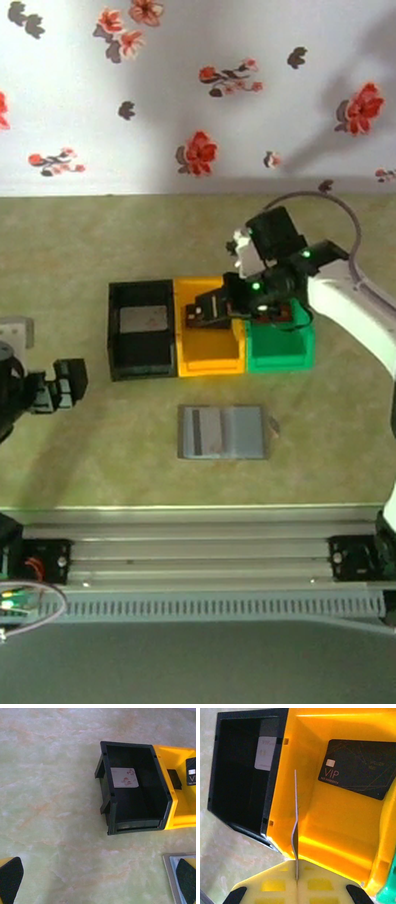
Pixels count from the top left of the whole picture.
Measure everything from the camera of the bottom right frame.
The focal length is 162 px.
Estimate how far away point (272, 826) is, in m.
0.180
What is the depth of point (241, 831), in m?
0.262
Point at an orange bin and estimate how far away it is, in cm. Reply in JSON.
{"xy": [337, 829], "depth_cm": 21.6}
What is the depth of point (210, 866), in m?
0.384
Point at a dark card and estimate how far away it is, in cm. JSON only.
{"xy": [362, 768], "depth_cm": 19.4}
